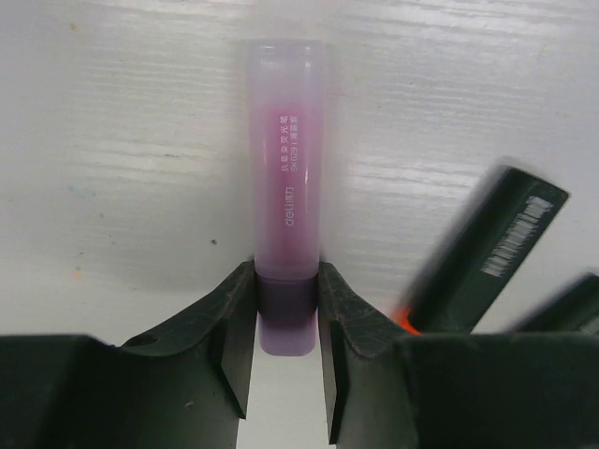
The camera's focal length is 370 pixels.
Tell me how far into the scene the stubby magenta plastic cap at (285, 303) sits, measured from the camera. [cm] Roughly 13.8 cm.
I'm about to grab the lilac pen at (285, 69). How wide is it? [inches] I'd estimate 0.9 in.
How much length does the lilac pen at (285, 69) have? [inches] Maybe 4.5 in.
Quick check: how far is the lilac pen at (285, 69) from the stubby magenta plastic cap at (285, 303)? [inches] Roughly 3.2 in in a straight line.
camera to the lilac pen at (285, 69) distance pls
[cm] It's 10.6 cm away.
